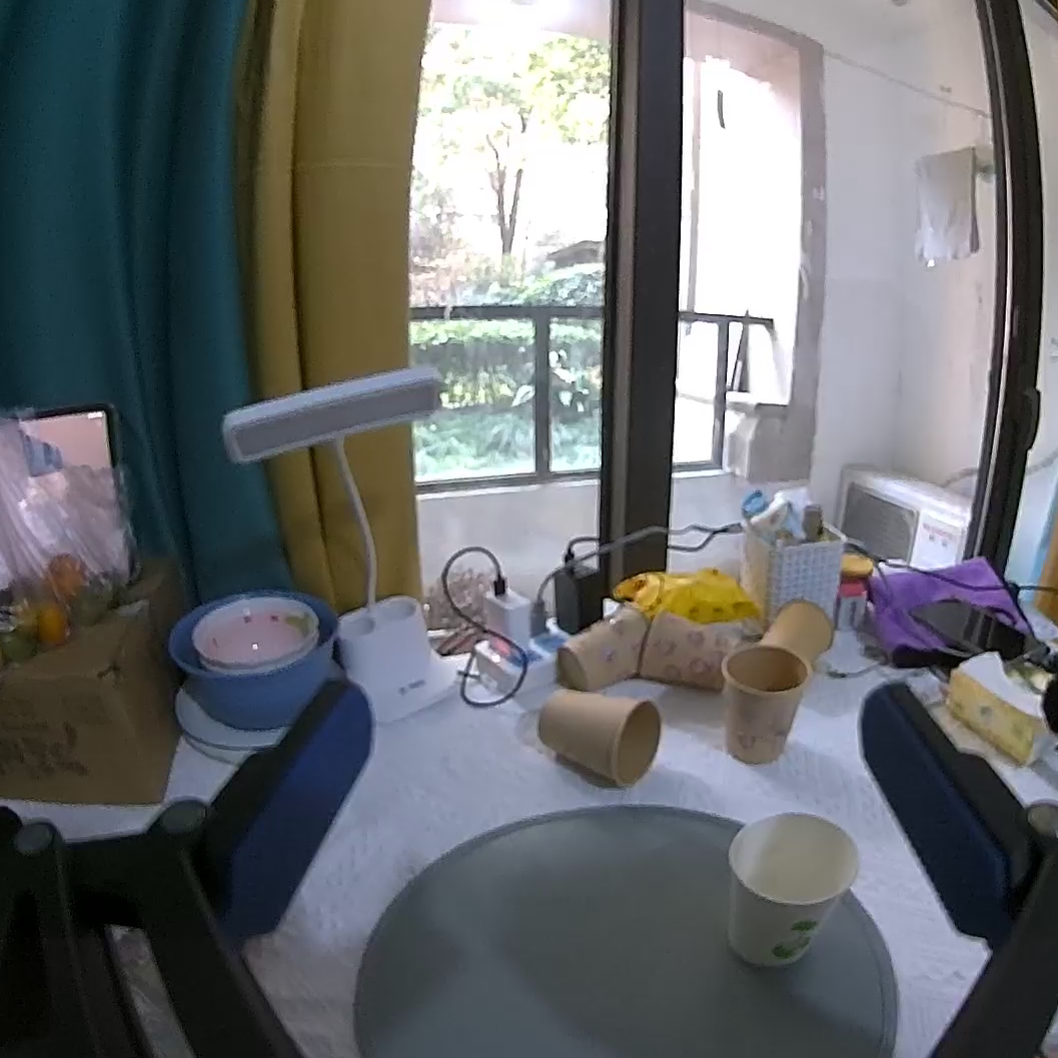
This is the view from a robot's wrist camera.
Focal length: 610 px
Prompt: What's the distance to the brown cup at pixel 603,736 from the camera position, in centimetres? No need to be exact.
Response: It's 44 cm away.

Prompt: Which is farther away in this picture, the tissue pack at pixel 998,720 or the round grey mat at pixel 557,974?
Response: It's the tissue pack.

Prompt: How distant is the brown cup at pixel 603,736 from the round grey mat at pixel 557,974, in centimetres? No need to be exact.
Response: Best guess: 19 cm.

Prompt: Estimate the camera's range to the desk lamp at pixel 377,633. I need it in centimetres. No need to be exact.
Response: 54 cm, roughly.

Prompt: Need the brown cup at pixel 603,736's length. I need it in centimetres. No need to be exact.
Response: 10 cm end to end.

